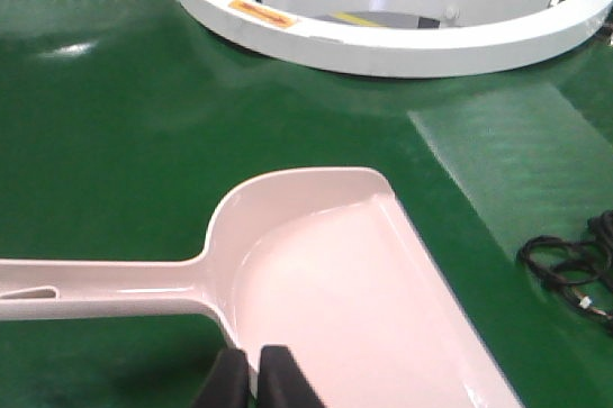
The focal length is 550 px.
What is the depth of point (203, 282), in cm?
30.6
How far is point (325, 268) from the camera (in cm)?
38.6
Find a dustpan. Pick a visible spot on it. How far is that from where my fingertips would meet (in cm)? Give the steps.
Where the fingertips would meet: at (255, 382), depth ≈ 12.0 cm
Dustpan: at (386, 38), depth ≈ 54.7 cm
Ahead = object depth − fingertip depth = 54.7 − 12.0 = 42.7 cm
Right of the fingertips ≈ 13.0 cm
Down from the fingertips ≈ -23.2 cm
Distance = √(ahead² + right² + down²) = √(42.7² + 13.0² + (-23.2)²) = 50.3 cm
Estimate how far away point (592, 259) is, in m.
0.39
